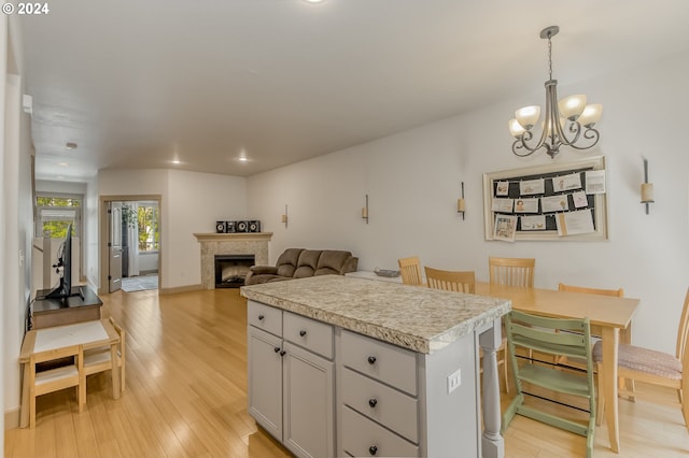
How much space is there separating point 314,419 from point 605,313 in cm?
188

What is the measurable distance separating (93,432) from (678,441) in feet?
12.3

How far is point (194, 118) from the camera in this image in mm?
3988

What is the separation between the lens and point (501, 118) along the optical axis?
12.0ft

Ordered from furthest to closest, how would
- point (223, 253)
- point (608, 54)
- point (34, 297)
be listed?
point (223, 253) > point (34, 297) > point (608, 54)

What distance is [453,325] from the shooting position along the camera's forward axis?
4.49 ft

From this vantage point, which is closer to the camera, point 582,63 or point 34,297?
point 582,63

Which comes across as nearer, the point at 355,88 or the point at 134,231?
the point at 355,88

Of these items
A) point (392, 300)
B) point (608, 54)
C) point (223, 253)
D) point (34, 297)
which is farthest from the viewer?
point (223, 253)

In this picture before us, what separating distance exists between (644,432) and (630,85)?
9.07 feet

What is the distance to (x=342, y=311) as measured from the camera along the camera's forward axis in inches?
63.1

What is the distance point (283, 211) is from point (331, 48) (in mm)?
4799

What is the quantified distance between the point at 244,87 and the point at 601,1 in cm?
279

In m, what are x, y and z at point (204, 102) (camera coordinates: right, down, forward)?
(-1.49, -1.34, 3.51)

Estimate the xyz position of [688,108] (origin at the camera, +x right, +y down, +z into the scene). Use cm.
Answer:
(278, -98, 267)

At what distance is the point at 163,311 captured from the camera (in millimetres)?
5418

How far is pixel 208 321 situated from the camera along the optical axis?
4.75 meters

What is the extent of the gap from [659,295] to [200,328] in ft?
16.2

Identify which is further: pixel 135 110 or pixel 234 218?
pixel 234 218

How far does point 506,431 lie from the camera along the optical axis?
85.7 inches

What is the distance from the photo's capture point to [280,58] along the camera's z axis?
8.73 ft

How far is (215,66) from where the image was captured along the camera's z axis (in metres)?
2.76

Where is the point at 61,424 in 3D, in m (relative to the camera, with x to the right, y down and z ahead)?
(-1.97, 1.36, 2.31)
